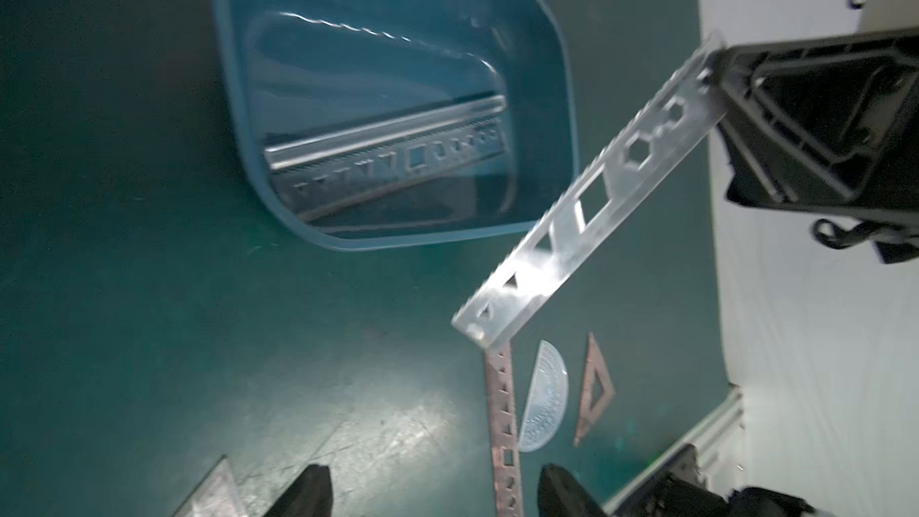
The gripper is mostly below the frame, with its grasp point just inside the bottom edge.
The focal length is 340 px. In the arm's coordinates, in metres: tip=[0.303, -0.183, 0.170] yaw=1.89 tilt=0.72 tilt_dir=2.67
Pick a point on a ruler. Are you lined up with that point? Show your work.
Ruler: pixel (500, 395)
Going straight down, the gripper lands at: (312, 379)
Error right in the image ≈ 0.169 m
Error up in the image ≈ -0.033 m
Image right, in the arm's axes = (cos(yaw), sin(yaw)) = (cos(1.89), sin(1.89)) = (-0.314, 0.949)
Image up, in the arm's axes = (-sin(yaw), cos(yaw)) = (-0.949, -0.314)
Move = error right · image right + error up · image up = 0.169 · (-0.314, 0.949) + (-0.033) · (-0.949, -0.314) = (-0.022, 0.171) m
Goal = tip + move = (0.303, -0.183) + (-0.022, 0.171) = (0.281, -0.012) m
Distance to move = √((-0.022)² + 0.171²) = 0.172 m
Lined up (within 0.02 m)? 0.172 ≥ 0.02, so no
